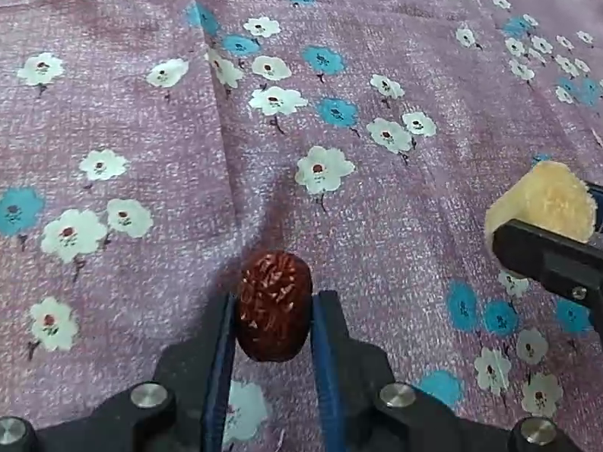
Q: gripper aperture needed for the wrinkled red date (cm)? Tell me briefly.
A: Close to 1.8 centimetres.
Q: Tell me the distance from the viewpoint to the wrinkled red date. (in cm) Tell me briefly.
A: About 11.8 centimetres.
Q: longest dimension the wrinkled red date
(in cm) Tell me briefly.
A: My estimate is 2.9 centimetres.
